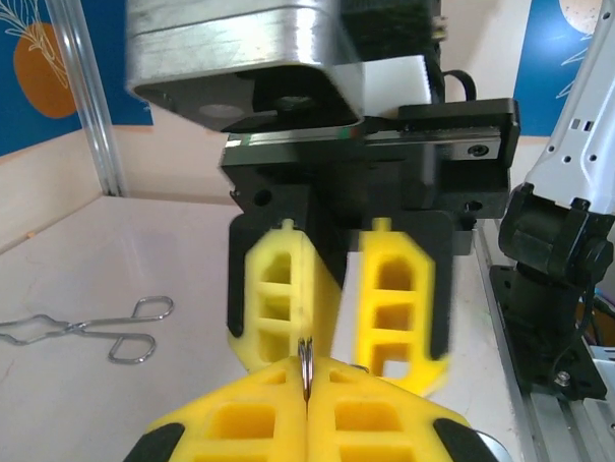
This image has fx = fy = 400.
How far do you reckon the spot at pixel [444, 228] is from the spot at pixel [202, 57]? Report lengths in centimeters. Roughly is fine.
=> 7 cm
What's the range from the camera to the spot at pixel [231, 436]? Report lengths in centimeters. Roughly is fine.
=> 7 cm
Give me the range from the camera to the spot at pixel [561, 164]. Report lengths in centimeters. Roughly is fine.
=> 35 cm
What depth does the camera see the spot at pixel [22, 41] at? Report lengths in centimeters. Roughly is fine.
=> 66 cm
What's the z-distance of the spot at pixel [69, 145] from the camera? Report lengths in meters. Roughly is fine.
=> 0.77 m
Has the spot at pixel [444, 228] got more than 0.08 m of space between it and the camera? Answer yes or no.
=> yes
